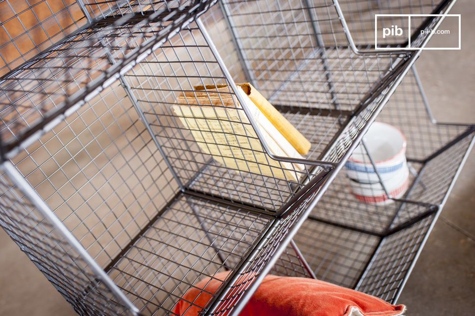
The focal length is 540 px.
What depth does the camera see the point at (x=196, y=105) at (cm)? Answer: around 70.2 centimeters
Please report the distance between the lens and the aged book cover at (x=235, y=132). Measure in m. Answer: around 0.712 meters
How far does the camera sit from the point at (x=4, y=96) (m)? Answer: around 0.687 meters
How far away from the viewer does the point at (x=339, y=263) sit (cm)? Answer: around 100.5 centimeters
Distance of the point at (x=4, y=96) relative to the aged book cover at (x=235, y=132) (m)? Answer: around 0.300 meters
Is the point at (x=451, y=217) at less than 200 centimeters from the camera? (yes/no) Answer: yes
